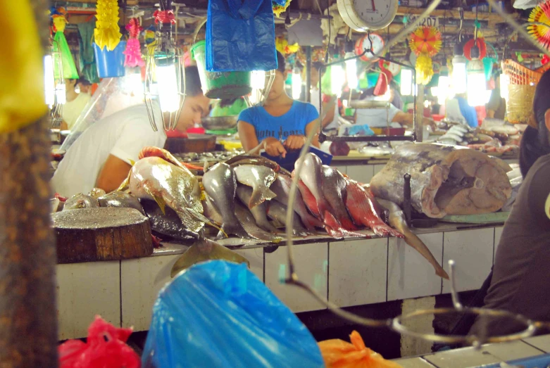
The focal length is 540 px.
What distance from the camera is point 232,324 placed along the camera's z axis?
4.35ft

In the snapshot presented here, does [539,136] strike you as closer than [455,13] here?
Yes

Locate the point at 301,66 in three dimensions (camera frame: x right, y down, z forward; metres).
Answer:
(0.77, -3.36, 15.45)

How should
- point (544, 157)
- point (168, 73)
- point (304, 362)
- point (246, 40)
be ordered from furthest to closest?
1. point (168, 73)
2. point (246, 40)
3. point (544, 157)
4. point (304, 362)

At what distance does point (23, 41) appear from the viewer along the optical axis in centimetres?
80

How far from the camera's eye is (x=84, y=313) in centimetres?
284

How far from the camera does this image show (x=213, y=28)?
3166 millimetres

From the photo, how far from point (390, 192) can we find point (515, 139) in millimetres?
7111

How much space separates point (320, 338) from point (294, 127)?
2.34 m

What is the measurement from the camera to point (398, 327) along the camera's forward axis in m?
1.00

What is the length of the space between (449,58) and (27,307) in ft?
44.2

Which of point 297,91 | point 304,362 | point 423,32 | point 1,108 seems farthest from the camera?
point 297,91

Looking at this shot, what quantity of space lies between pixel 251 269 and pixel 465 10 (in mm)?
5623

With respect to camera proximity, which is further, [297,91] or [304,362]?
[297,91]

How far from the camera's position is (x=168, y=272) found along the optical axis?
9.75ft

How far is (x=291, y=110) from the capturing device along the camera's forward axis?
17.1ft

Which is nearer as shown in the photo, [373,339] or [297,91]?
[373,339]

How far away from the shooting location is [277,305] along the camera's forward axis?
1410 millimetres

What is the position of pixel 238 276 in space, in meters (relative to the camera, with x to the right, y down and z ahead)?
(-0.10, 0.24, 1.42)

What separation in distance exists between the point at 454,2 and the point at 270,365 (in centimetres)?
644

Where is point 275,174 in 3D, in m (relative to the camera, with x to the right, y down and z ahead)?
(0.00, -0.06, 3.53)

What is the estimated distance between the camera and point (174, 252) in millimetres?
2996

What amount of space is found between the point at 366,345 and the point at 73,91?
975cm
